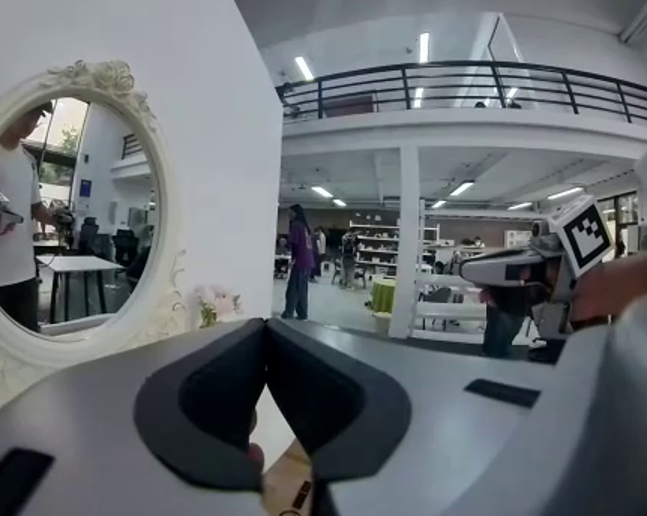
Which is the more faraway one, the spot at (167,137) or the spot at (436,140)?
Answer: spot at (436,140)
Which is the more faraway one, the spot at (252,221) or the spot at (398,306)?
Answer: spot at (398,306)
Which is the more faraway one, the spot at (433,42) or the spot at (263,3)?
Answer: spot at (433,42)
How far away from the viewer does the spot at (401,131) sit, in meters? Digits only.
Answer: 2.60
